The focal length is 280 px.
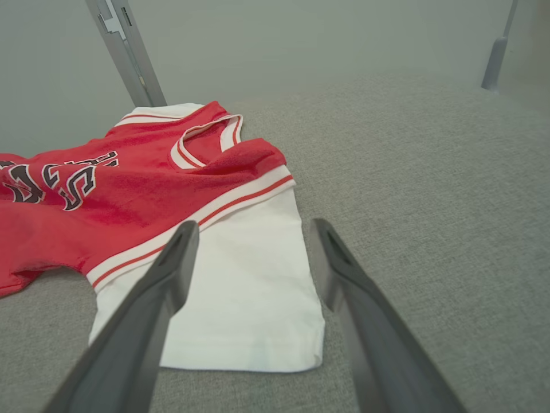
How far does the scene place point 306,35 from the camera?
682mm

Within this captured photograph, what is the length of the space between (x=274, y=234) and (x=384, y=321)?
12.7 cm

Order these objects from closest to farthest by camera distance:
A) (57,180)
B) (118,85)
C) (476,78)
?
1. (57,180)
2. (118,85)
3. (476,78)

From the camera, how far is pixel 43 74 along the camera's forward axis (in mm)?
552

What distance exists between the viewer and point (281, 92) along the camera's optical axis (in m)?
0.414

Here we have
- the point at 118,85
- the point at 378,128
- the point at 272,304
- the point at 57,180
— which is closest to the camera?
the point at 272,304

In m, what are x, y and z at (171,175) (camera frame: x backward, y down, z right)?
(-0.209, -0.024, -0.079)

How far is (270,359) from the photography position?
0.473ft

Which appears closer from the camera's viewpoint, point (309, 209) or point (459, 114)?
point (309, 209)

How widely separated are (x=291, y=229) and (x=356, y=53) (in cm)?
71.1

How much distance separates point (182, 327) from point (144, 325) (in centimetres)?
10.5

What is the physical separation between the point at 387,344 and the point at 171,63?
0.721 m

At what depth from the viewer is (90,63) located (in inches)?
22.48

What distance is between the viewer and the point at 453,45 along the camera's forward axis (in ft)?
2.649

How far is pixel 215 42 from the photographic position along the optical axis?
24.87 inches

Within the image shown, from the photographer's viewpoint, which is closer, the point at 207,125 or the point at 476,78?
the point at 207,125

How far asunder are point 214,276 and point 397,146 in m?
0.197

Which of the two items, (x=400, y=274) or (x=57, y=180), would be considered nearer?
(x=400, y=274)

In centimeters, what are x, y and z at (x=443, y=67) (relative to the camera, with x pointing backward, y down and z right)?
(-84.0, -39.3, 47.4)

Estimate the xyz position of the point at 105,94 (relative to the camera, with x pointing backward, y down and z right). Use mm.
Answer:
(-617, -261, -395)

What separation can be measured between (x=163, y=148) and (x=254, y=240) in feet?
0.572

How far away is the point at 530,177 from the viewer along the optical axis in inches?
8.73

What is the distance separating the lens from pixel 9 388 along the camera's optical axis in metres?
0.143
